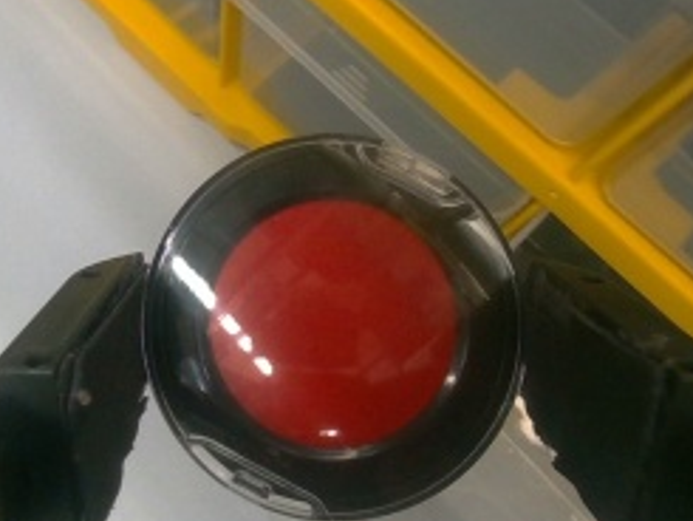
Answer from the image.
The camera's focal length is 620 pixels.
Pixel 332,205 — depth?
[A] 0.235 meters [B] 0.142 meters [C] 0.388 meters [D] 0.086 meters
=> D
So how far away from us is pixel 335,369 in this picture?
[A] 0.082 meters [B] 0.043 meters [C] 0.023 meters [D] 0.157 meters
=> A
Give the depth of pixel 74,423 relative to the camera.
[A] 0.212 meters [B] 0.117 meters [C] 0.064 meters
=> C
Camera-to-pixel 89,516 range?
[A] 0.068 meters [B] 0.146 meters
=> A
Measure pixel 89,516 to pixel 332,205, straight line.
[A] 0.050 meters [B] 0.021 meters [C] 0.032 meters
=> A
What's the z-distance of pixel 618,109 from the camera?
[A] 0.141 meters [B] 0.212 meters [C] 0.480 meters [D] 0.319 meters
=> A
